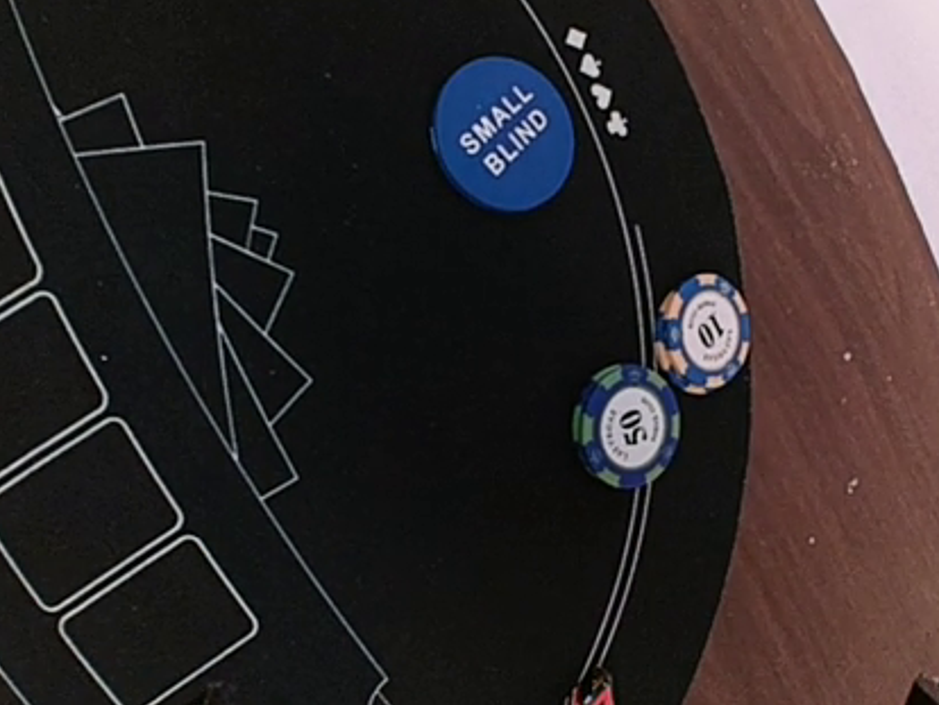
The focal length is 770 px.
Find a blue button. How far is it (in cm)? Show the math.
Position in the image: (502, 121)
Edge pixels: (449, 81), (558, 190)
Span in the image = sqrt((558 - 449)^2 + (190 - 81)^2) = 154 px
Real span: about 4.8 cm
Depth = focal length * real span / span in the image = 770 * 4.8 / 154 = 24.0 cm
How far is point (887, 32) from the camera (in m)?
0.324
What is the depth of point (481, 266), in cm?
22.6
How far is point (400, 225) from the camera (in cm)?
21.2
